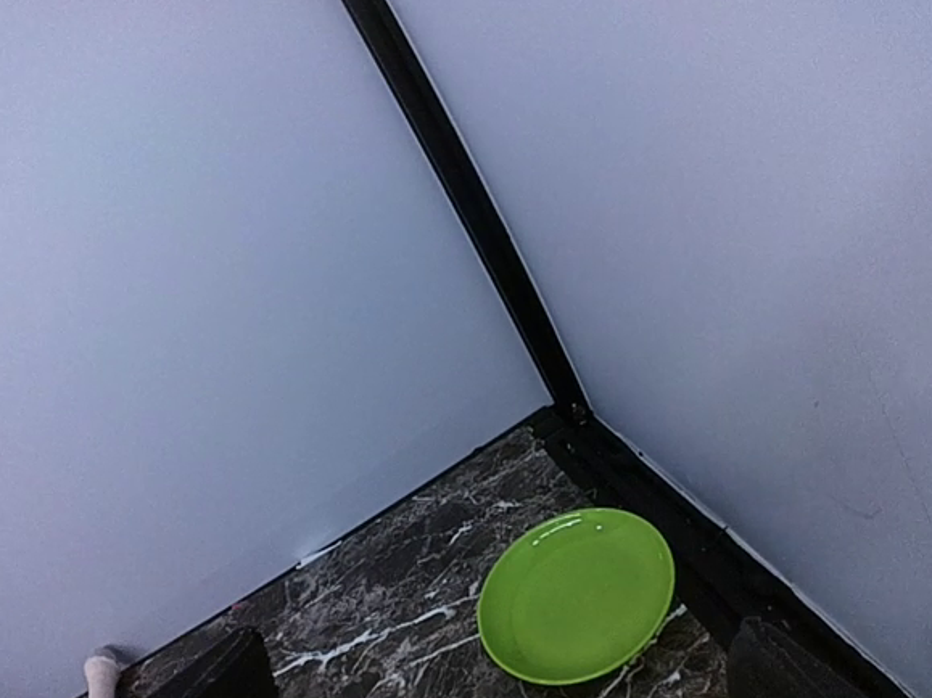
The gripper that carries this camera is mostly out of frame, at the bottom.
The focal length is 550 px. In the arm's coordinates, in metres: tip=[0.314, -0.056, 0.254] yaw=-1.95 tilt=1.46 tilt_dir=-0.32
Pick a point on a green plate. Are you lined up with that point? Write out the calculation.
Green plate: at (573, 600)
Going straight down, the gripper lands: below the image
Gap right in the image ~ -0.055 m
Gap up in the image ~ 0.186 m
Image right, in the arm's axes = (cos(yaw), sin(yaw)) = (cos(-1.95), sin(-1.95)) = (-0.370, -0.929)
Image up, in the arm's axes = (-sin(yaw), cos(yaw)) = (0.929, -0.370)
Move = gap right * image right + gap up * image up = -0.055 * (-0.370, -0.929) + 0.186 * (0.929, -0.370) = (0.193, -0.018) m
Goal = tip + move = (0.314, -0.056) + (0.193, -0.018) = (0.507, -0.074) m
Distance to move = sqrt(0.193**2 + (-0.018)**2) = 0.194 m
Lined up (within 0.02 m)? 0.194 >= 0.02, so no
